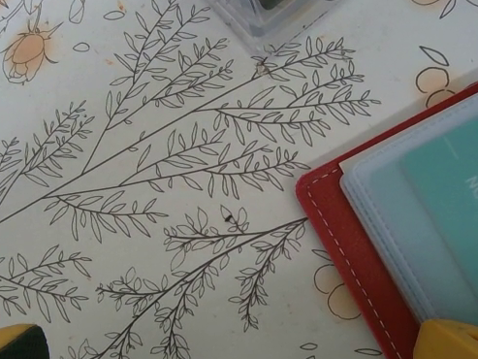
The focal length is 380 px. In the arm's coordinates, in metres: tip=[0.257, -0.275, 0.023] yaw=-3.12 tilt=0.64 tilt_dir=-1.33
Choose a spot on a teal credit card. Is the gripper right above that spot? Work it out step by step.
Teal credit card: pixel (472, 175)
Going straight down, the gripper lands at: (238, 331)
Gap right in the picture ≈ 0.061 m
Gap up in the picture ≈ 0.039 m
Picture right, in the arm's axes = (cos(yaw), sin(yaw)) = (cos(-3.12), sin(-3.12)) = (-1.000, -0.022)
Picture up, in the arm's axes = (-sin(yaw), cos(yaw)) = (0.022, -1.000)
Move = gap right · picture right + gap up · picture up = 0.061 · (-1.000, -0.022) + 0.039 · (0.022, -1.000) = (-0.060, -0.040) m
Goal = tip + move = (0.257, -0.275) + (-0.060, -0.040) = (0.197, -0.315) m
Length of the move = √((-0.060)² + (-0.040)²) = 0.072 m
Lined up (within 0.02 m)? 0.072 ≥ 0.02, so no
